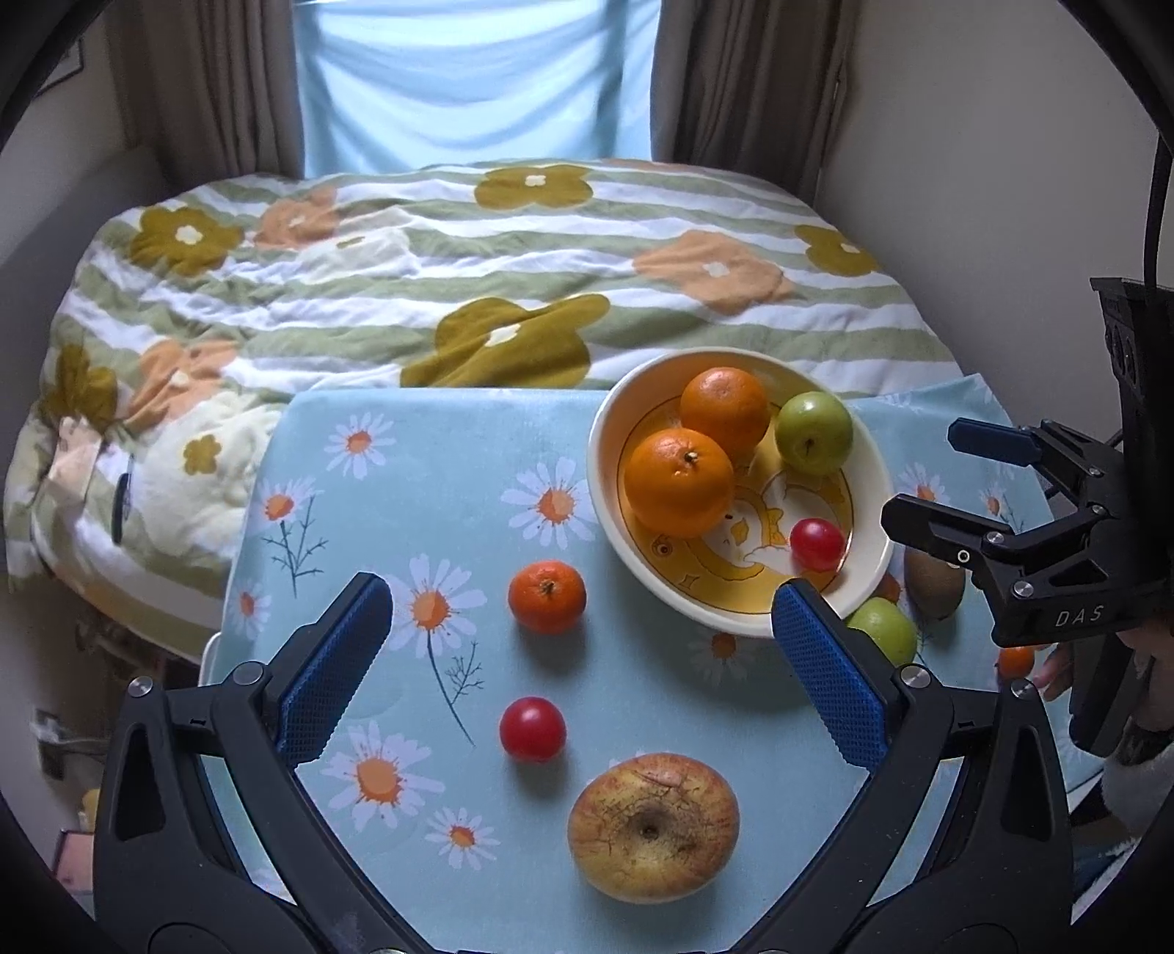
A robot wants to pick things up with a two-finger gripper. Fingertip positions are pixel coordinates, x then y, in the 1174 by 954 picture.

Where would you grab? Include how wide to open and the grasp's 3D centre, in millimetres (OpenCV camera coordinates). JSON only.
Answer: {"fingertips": [[507, 580], [591, 622]], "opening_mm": 50, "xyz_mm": [-19, 81, 228]}

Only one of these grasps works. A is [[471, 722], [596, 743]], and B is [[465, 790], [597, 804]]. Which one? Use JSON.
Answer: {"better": "A", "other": "misses"}

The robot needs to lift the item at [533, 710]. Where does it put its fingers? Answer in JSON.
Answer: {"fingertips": [[522, 677], [545, 781]]}

